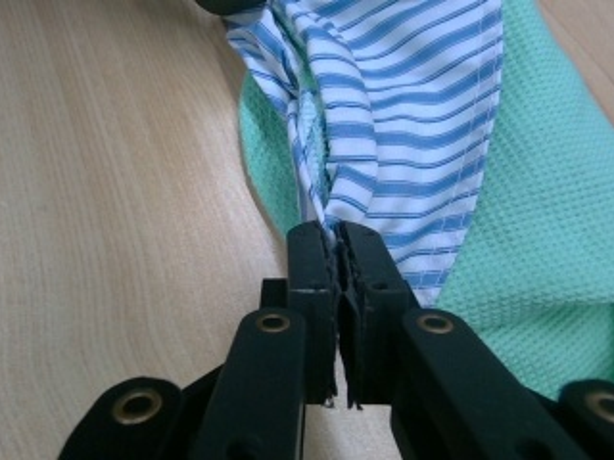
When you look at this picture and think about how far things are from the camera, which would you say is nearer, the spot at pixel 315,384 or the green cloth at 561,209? spot at pixel 315,384
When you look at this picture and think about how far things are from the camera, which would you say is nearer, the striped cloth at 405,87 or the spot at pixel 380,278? spot at pixel 380,278
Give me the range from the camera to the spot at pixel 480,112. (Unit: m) 0.119
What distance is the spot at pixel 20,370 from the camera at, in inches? 4.2
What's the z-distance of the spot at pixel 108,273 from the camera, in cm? 12.1
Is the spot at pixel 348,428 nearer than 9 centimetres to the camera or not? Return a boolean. false
